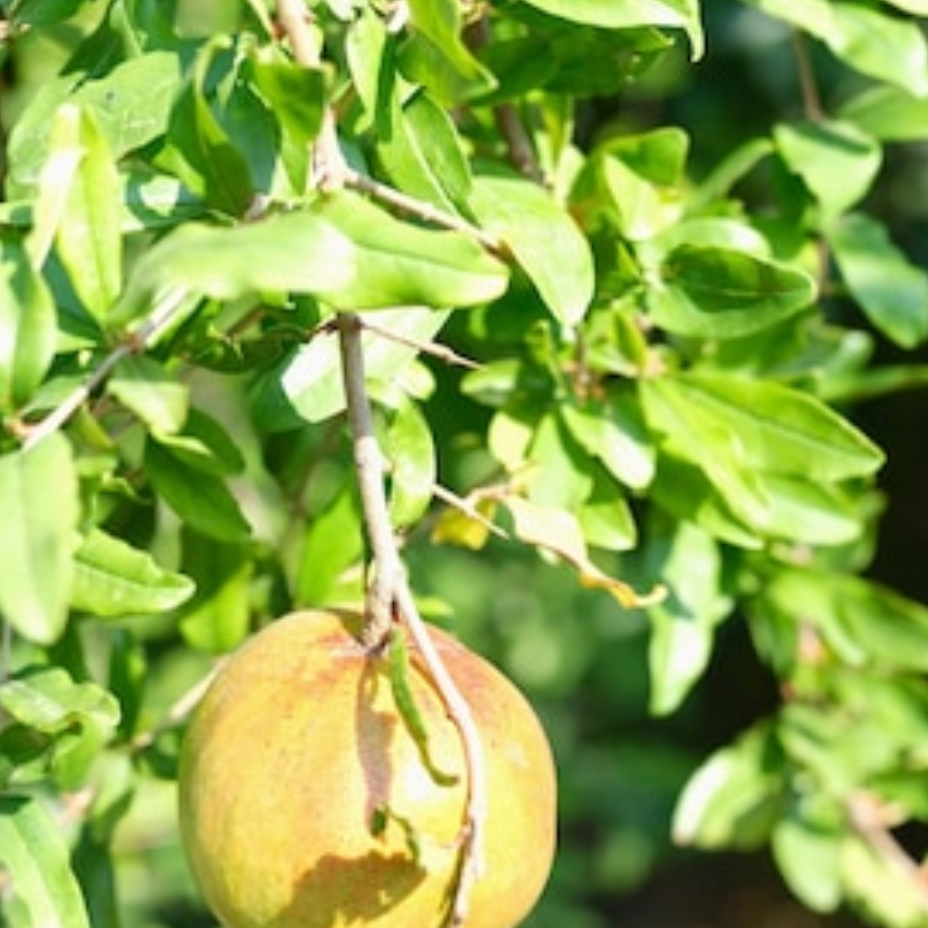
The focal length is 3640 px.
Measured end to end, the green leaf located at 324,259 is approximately 60 mm.
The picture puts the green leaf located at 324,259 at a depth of 607 mm.
